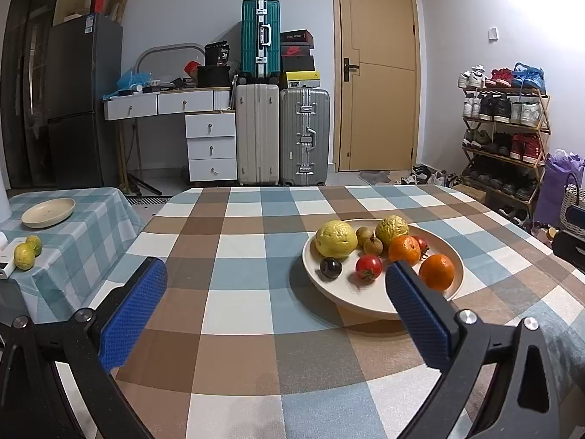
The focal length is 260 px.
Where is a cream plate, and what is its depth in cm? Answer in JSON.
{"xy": [347, 290], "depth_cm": 26.2}
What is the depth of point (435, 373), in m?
0.142
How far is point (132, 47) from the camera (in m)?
1.923
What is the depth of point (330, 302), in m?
0.250
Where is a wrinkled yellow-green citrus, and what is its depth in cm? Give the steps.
Position in the image: (336, 240)
Edge pixels: (314, 239), (357, 239)
Size in pixels = 357 - 314 = 43 px
True size ~ 5.2 cm
Depth = focal length * true size / size in pixels = 260 * 5.2 / 43 = 31.4 cm
